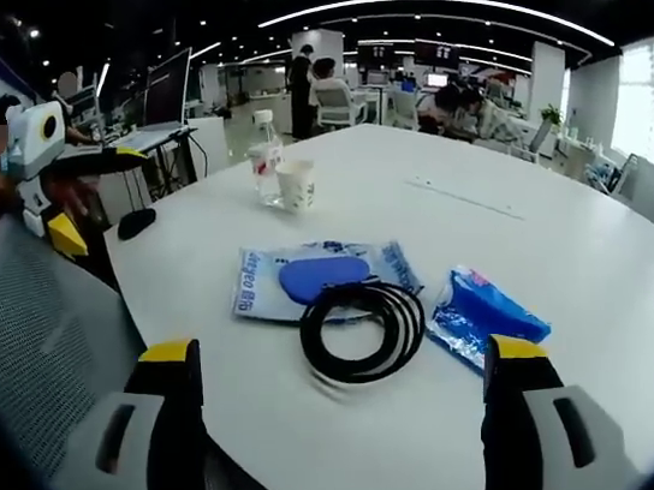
The real-world distance between the flat packet at pixel x=265, y=284 and pixel x=499, y=48 is approximately 6.639 m.
The real-world distance between pixel x=444, y=239 and pixel x=430, y=79 is approximately 3.250 m.
The real-world distance between pixel x=525, y=357 and pixel x=286, y=186 is approximately 0.401 m.
The real-world distance between pixel x=326, y=51 and pixel x=441, y=340 is approximately 6.276 m.
